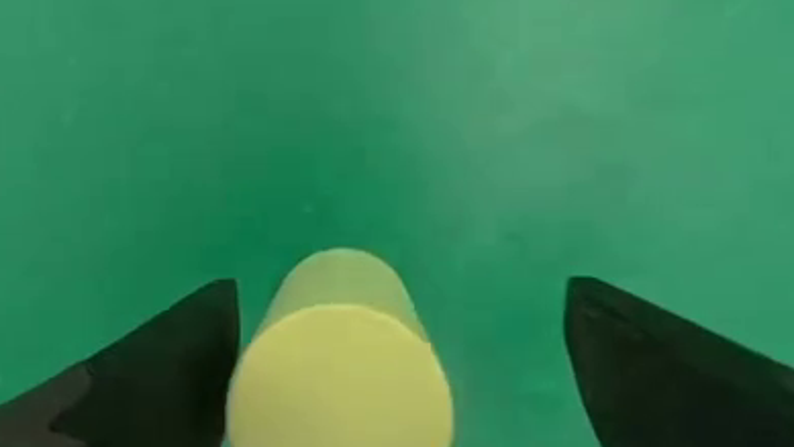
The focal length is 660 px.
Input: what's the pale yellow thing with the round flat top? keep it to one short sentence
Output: it looks like a plain yellow cylinder.
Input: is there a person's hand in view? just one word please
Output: no
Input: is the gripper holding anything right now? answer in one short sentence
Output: it doesn't seem to be gripping anything, since its jaws are open with an object between them.
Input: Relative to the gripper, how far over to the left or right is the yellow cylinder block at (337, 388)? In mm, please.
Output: 10 mm to the left
